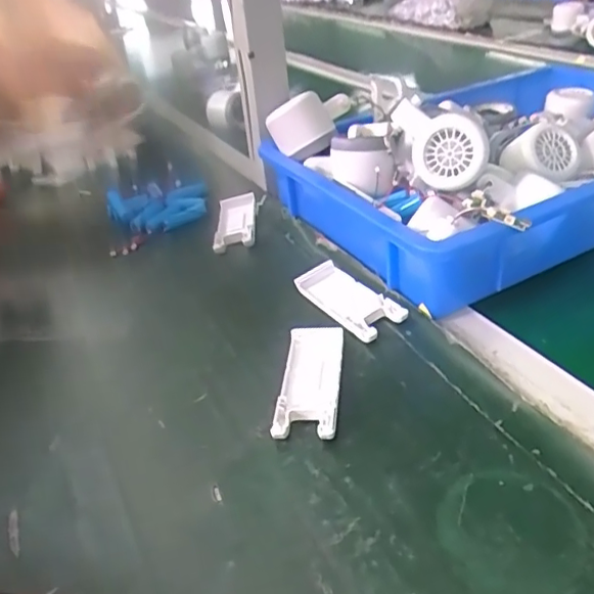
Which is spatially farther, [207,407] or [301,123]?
[301,123]

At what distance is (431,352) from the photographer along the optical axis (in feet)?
1.392

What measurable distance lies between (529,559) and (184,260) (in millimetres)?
405

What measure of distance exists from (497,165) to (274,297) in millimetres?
250

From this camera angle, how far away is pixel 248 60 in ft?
1.930

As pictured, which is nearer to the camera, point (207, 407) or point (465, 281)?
point (207, 407)

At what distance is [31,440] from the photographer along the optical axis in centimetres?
39.7

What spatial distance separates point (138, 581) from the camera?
304 mm

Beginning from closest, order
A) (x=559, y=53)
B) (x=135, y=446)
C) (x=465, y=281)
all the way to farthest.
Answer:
(x=135, y=446) < (x=465, y=281) < (x=559, y=53)

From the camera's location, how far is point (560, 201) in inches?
17.63

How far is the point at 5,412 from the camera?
425mm

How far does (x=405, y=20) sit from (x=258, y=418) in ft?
4.380

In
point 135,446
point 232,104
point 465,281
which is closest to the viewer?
point 135,446

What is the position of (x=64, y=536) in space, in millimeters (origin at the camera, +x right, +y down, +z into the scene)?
(-130, 134, 331)

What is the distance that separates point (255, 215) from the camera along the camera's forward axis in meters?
0.632

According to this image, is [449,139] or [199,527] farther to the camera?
[449,139]

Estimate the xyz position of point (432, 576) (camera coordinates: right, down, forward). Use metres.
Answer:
(0.068, 0.139, 0.293)

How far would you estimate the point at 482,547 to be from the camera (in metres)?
0.303

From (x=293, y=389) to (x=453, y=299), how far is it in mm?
146

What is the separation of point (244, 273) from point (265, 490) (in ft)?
0.817

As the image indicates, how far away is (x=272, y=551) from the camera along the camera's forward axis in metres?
0.309

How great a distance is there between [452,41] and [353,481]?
1.276 m

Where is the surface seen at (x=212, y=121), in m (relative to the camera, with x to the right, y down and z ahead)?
(-0.142, -0.295, 0.986)
